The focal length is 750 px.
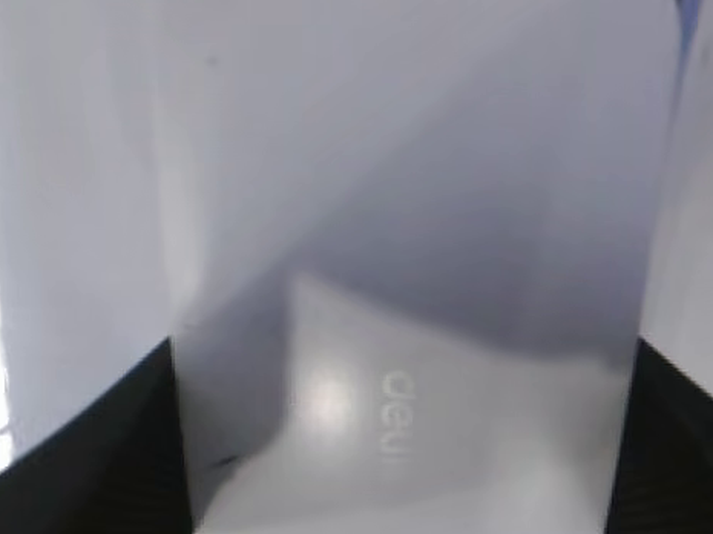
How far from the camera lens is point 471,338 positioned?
0.096 metres

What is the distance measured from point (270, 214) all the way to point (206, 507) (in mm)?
46

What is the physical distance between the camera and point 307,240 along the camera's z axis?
3.64 inches

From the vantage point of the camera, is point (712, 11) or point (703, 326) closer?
point (712, 11)

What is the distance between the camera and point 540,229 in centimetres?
9.0

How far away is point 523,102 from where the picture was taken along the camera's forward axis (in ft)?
0.277

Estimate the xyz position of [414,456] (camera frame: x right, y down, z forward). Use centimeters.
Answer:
(0.8, 2.6, 10.4)

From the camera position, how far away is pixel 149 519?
97mm

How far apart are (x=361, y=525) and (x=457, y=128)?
5.9 cm

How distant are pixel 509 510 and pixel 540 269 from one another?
3.7 centimetres

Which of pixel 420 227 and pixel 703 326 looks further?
pixel 703 326

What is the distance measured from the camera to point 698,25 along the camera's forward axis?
17.4 cm

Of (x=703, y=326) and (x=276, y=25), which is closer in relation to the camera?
(x=276, y=25)

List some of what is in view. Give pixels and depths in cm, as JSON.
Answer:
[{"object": "white block", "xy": [416, 261], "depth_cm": 9.3}]

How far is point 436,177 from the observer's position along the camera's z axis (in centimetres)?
8.8

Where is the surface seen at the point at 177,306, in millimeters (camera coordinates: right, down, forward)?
(-23, 5, 98)

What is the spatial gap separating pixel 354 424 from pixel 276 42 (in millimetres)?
51

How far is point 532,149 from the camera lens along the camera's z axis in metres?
0.086
